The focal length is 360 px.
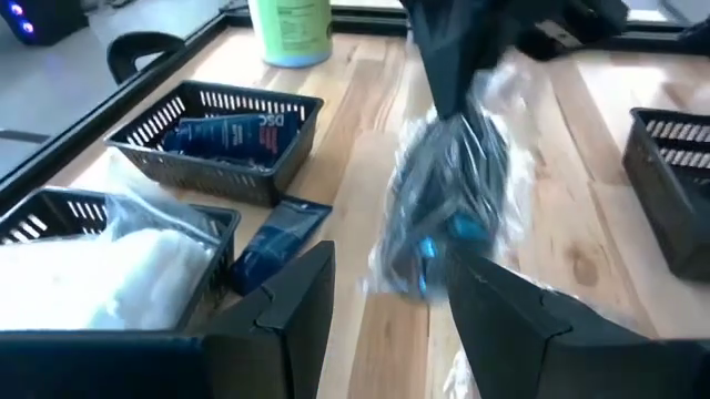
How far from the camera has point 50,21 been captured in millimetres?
2765

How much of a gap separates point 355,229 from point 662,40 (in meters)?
0.540

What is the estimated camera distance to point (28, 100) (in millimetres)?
2188

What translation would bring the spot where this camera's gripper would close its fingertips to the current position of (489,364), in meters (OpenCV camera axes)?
(0.018, 0.016, -0.033)

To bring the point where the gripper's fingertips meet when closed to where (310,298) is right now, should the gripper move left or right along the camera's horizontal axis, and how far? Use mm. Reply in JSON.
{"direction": "left", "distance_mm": 20}

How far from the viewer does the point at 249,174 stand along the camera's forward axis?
27.0 centimetres

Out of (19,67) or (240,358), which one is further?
(19,67)

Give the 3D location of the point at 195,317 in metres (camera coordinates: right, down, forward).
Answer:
(-0.089, 0.063, 0.197)

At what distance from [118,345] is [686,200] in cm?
31.5

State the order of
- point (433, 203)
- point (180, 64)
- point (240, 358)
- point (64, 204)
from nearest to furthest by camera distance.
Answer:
point (240, 358)
point (433, 203)
point (64, 204)
point (180, 64)

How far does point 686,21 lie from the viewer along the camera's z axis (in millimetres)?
515

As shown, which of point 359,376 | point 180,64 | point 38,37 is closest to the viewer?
point 359,376

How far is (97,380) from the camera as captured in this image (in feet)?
0.116

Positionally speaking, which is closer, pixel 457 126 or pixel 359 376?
pixel 457 126

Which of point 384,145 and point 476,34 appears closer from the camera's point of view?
point 476,34

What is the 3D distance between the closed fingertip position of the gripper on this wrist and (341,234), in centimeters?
17.9

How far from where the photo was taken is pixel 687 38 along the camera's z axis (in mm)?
493

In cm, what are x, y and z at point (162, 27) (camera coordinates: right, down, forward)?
(-163.7, -147.6, 298.8)

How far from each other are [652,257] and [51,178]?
0.523m

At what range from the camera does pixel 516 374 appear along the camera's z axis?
2.62 inches

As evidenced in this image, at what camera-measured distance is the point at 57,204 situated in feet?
0.834

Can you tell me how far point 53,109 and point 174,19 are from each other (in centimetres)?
145.5

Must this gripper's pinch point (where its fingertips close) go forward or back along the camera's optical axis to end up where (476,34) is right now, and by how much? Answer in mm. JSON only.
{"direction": "forward", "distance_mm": 63}

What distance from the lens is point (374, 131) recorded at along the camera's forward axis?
38.7cm

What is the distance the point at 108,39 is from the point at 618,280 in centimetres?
364.9

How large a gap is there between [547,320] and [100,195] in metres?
0.281

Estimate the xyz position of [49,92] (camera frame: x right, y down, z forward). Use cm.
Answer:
(-195.3, -69.9, 225.3)
